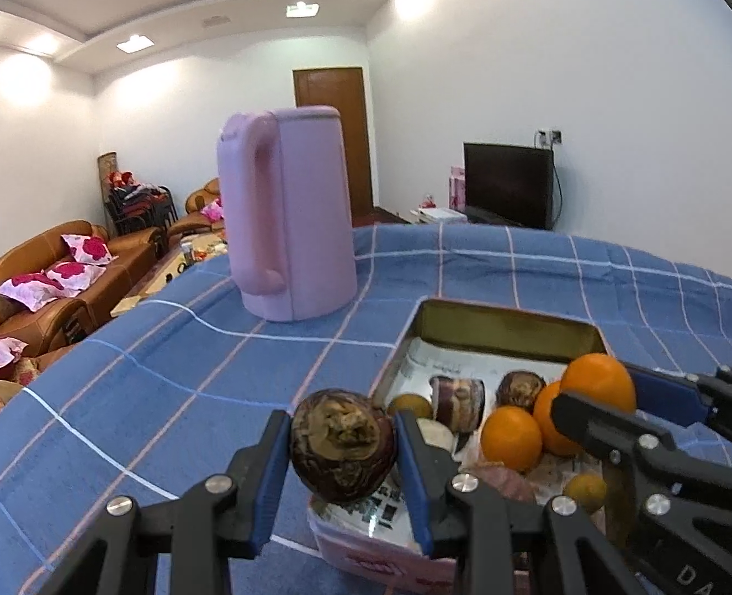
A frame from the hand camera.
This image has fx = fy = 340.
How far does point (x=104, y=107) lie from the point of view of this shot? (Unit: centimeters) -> About 279.9 cm.
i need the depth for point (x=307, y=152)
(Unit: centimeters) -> The camera is 28.8 cm from point (x=307, y=152).
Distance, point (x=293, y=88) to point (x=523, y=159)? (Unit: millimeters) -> Straight line: 3211 mm.
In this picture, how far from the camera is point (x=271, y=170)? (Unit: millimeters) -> Close to 277 mm.
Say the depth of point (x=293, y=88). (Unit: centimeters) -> 352.8 cm.
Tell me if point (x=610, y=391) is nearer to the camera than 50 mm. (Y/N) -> N
